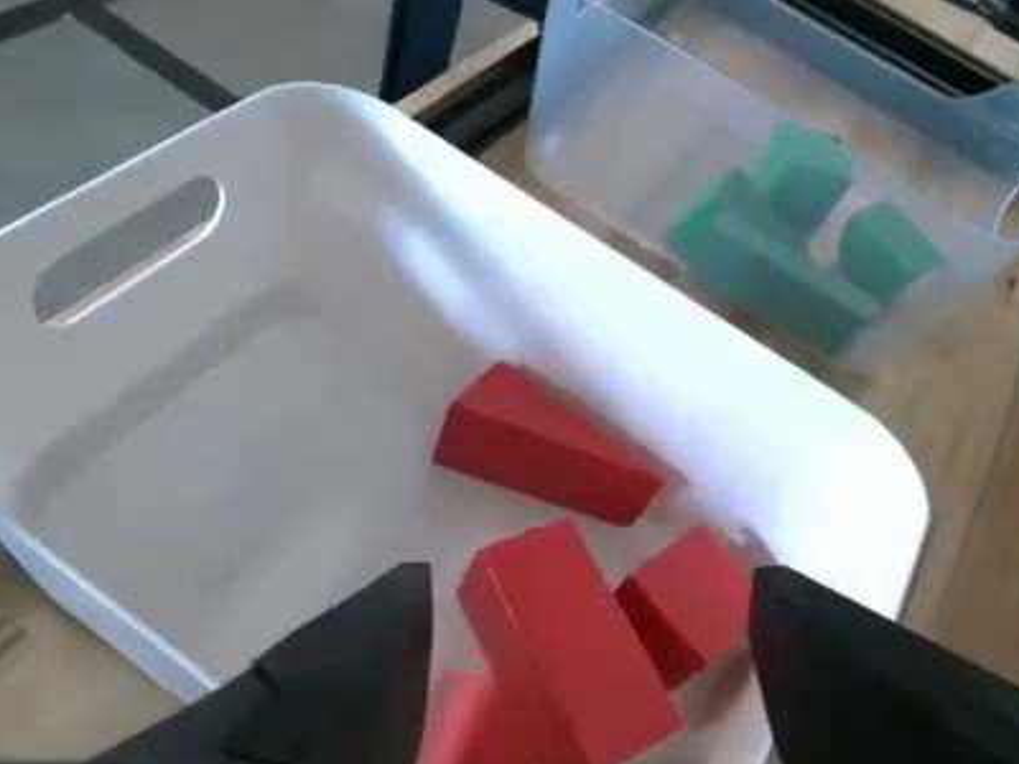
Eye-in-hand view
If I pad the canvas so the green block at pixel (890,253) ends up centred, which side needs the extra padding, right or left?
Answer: Right.
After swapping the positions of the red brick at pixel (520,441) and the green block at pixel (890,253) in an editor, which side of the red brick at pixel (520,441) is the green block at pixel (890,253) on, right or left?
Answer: Left.
